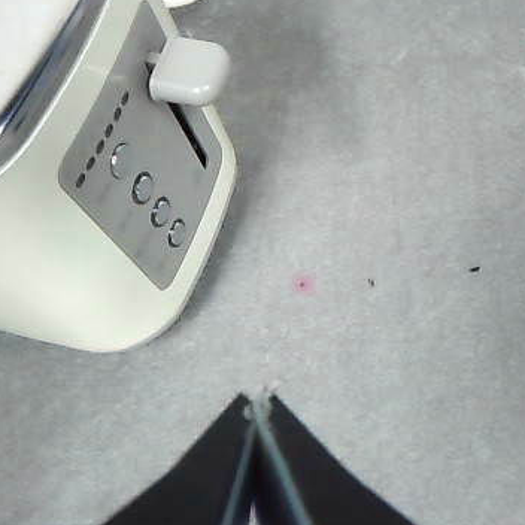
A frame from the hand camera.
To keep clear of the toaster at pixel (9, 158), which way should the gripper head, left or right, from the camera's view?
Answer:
right
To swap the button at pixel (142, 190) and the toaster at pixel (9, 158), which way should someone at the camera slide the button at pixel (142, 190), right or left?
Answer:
left
